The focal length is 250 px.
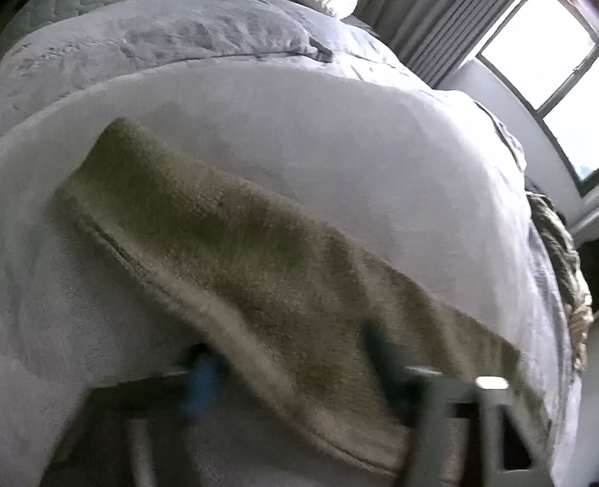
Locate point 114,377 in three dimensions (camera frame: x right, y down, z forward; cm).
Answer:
(-6.8, 4.8, 6.2)

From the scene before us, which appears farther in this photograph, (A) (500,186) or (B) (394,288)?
(A) (500,186)

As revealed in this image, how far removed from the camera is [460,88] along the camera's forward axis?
3.858 feet

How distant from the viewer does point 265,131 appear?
14.7 centimetres

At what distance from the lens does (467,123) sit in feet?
1.680

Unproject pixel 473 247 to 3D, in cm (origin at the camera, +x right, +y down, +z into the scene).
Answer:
(16.3, 0.2, 19.1)

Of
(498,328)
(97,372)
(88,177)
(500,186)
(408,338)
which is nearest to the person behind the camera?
(97,372)

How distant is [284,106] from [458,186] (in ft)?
0.653

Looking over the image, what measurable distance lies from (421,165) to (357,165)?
0.091 metres

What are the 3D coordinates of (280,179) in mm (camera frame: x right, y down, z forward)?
(-10, -35, 133)

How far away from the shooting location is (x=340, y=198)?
14.4 centimetres

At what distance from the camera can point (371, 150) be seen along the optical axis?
18.5 cm

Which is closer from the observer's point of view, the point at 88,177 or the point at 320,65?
the point at 88,177

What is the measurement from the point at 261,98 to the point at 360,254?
0.135 meters

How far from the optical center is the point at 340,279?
0.388 feet

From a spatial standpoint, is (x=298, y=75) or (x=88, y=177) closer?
(x=88, y=177)

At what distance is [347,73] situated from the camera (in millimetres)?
535

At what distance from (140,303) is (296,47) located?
1.943 feet

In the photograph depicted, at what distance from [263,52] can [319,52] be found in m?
0.182

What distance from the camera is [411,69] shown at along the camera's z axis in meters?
1.267

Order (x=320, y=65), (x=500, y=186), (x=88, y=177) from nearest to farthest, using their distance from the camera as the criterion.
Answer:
(x=88, y=177)
(x=500, y=186)
(x=320, y=65)

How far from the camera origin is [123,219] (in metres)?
0.087

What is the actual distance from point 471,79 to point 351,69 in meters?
1.283
